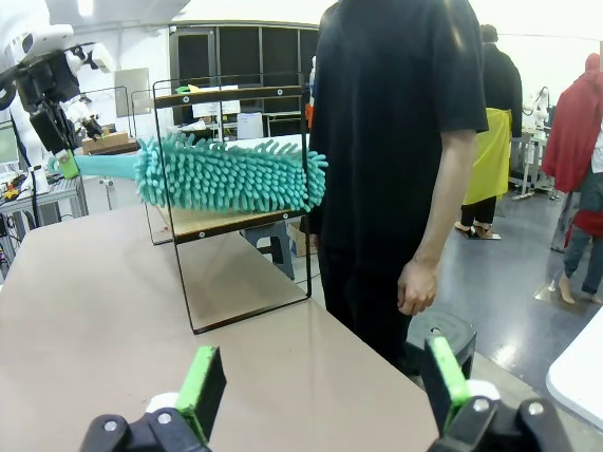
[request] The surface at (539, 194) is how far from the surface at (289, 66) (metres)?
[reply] about 4.90 m
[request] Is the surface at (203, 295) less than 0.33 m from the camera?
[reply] no
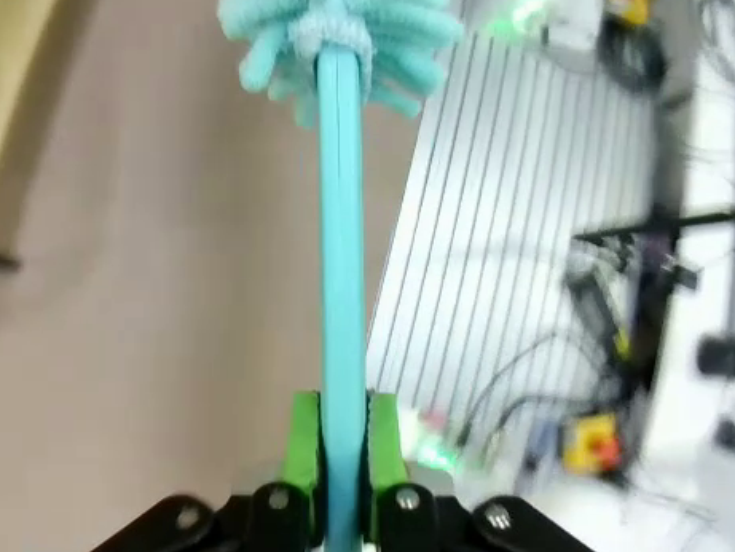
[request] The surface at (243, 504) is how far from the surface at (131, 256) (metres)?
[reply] about 0.53 m
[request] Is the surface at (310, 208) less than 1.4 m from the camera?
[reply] yes
